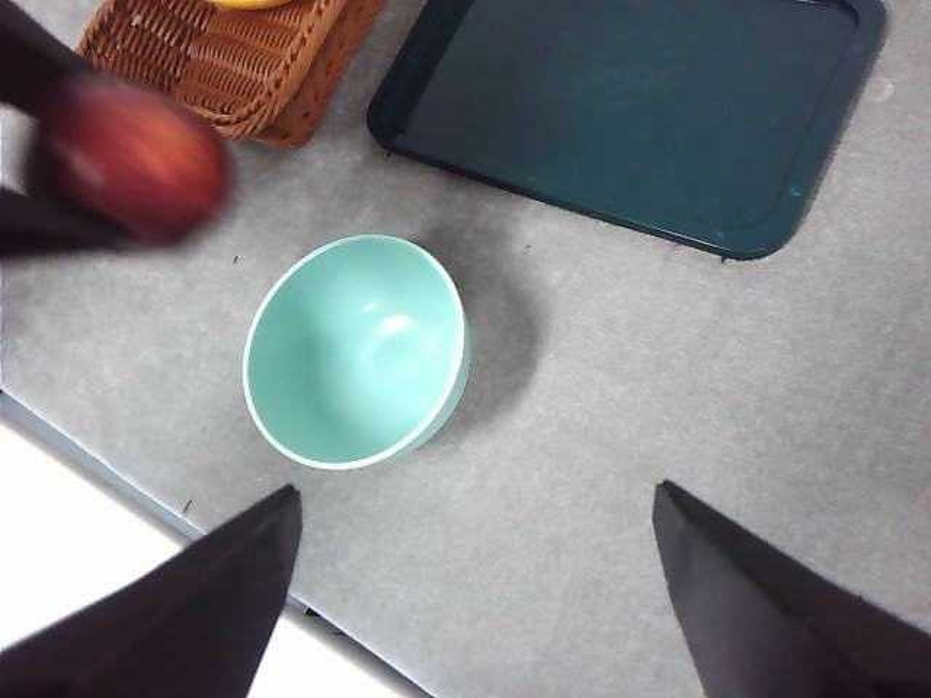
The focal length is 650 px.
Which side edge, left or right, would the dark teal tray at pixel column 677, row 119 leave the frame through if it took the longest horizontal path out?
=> left
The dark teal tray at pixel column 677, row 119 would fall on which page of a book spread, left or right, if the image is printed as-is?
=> right
